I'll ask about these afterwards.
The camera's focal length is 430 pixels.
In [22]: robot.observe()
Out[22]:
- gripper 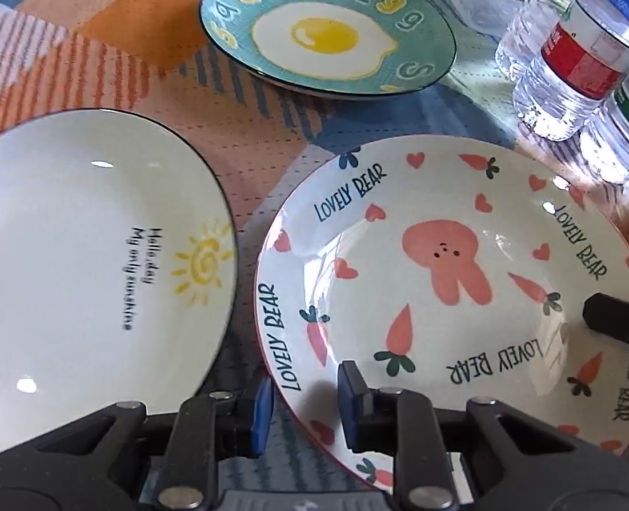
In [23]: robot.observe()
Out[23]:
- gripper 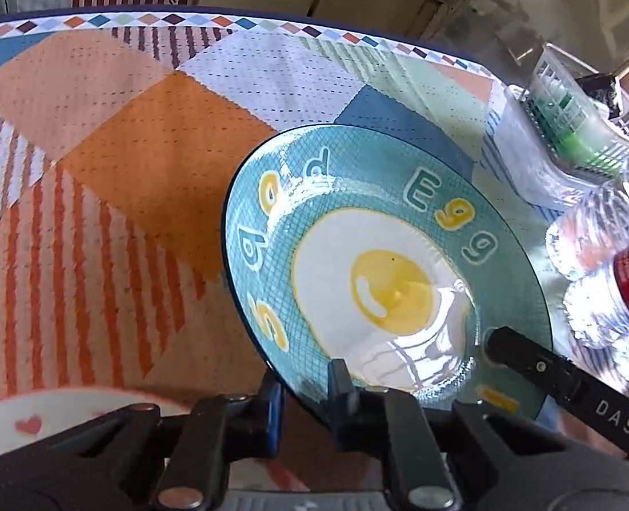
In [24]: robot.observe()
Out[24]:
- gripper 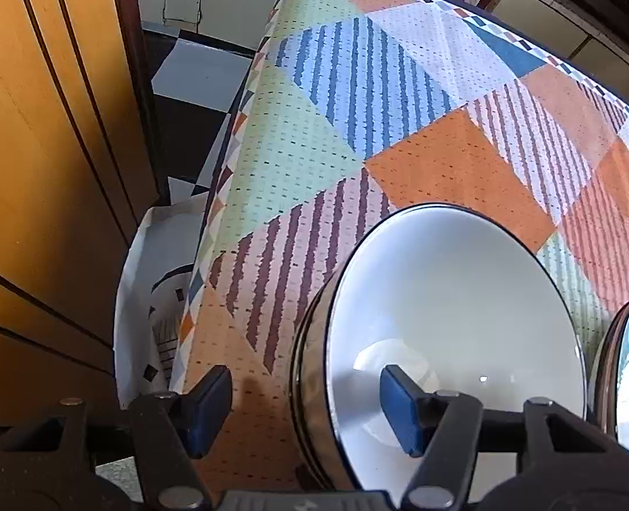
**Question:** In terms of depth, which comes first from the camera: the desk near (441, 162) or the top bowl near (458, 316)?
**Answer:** The top bowl

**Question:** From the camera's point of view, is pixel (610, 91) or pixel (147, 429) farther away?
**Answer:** Pixel (610, 91)

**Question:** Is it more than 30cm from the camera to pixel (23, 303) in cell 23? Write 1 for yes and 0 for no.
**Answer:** 0

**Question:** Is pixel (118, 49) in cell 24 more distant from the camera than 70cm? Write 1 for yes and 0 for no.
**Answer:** 0

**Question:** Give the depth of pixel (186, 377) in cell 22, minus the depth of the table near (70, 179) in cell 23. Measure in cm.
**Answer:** -5.2cm

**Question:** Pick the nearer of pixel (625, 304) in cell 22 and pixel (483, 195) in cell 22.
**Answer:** Pixel (625, 304) in cell 22

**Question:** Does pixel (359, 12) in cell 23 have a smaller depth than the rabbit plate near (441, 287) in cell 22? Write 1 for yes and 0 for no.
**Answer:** 0

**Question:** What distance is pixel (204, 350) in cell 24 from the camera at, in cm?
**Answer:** 20.4cm

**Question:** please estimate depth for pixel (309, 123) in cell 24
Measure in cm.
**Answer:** 27.7cm

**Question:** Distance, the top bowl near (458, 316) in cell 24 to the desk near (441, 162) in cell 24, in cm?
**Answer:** 16.3cm

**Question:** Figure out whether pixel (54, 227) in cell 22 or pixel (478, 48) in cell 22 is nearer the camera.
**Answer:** Pixel (54, 227) in cell 22

